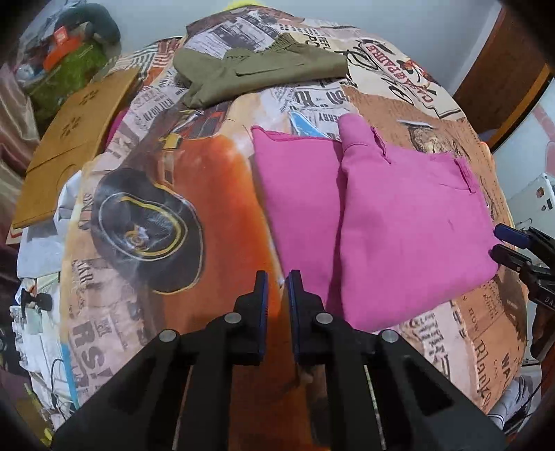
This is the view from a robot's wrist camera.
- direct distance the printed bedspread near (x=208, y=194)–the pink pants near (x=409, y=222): 0.178 m
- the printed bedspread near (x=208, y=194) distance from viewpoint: 0.203 m
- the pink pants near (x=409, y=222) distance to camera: 0.119 m
